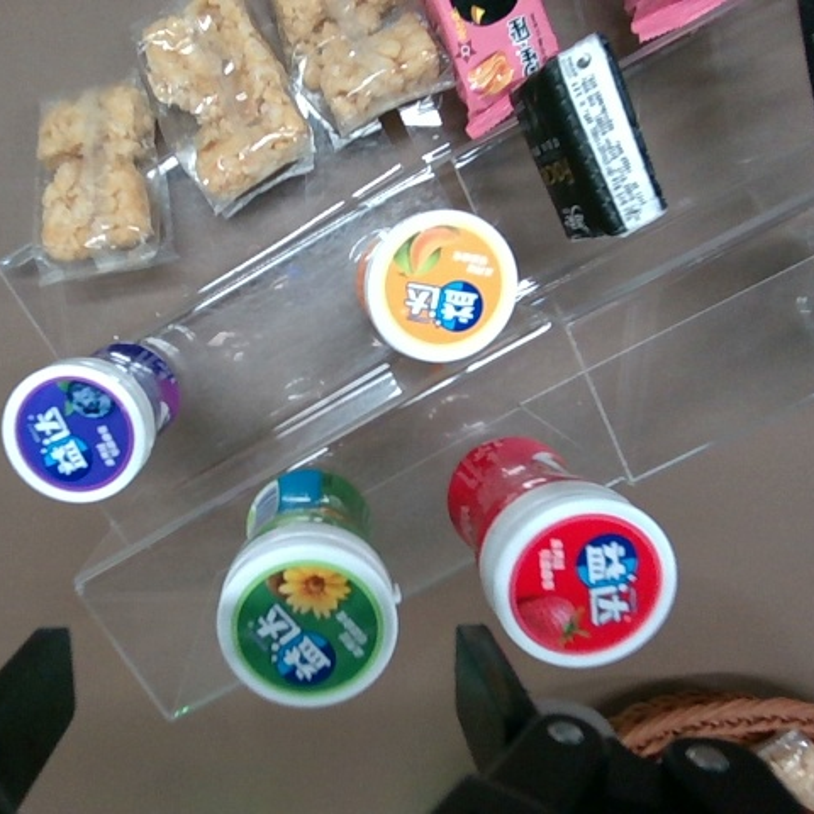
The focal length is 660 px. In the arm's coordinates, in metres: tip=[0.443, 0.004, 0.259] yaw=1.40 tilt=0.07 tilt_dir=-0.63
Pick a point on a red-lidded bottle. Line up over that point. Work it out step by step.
Red-lidded bottle: pixel (575, 572)
Spot straight below the gripper: (281, 567)
Offset right in the picture: about 0.086 m
Offset up in the picture: about -0.003 m
Picture right, in the arm's axes = (cos(yaw), sin(yaw)) = (cos(1.40), sin(1.40)) = (0.170, 0.985)
Picture up, in the arm's axes = (-sin(yaw), cos(yaw)) = (-0.985, 0.170)
Move = offset right * picture right + offset up * picture up = 0.086 * (0.170, 0.985) + (-0.003) * (-0.985, 0.170) = (0.018, 0.084) m
New position = tip + move = (0.443, 0.004) + (0.018, 0.084) = (0.461, 0.088) m
Distance to move = sqrt(0.018^2 + 0.084^2) = 0.086 m
Lined up to begin with (within 0.02 m)? 0.086 >= 0.02, so no
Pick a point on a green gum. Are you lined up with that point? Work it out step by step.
Green gum: pixel (307, 613)
Spot straight below the gripper: (281, 567)
Offset right in the picture: about 0.007 m
Offset up in the picture: about -0.014 m
Picture right, in the arm's axes = (cos(yaw), sin(yaw)) = (cos(1.40), sin(1.40)) = (0.170, 0.985)
Picture up, in the arm's axes = (-sin(yaw), cos(yaw)) = (-0.985, 0.170)
Move = offset right * picture right + offset up * picture up = 0.007 * (0.170, 0.985) + (-0.014) * (-0.985, 0.170) = (0.015, 0.005) m
New position = tip + move = (0.443, 0.004) + (0.015, 0.005) = (0.458, 0.009) m
Distance to move = sqrt(0.015^2 + 0.005^2) = 0.016 m
Lined up (within 0.02 m)? 0.016 < 0.02, so yes
